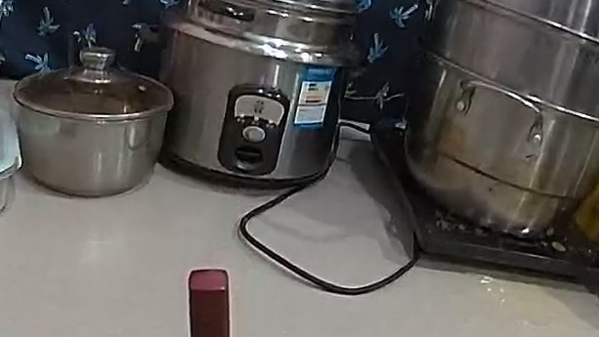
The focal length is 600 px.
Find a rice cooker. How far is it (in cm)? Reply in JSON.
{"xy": [261, 51], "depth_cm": 63.9}
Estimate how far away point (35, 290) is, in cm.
52.3
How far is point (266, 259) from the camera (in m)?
0.62
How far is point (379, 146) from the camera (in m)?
0.89
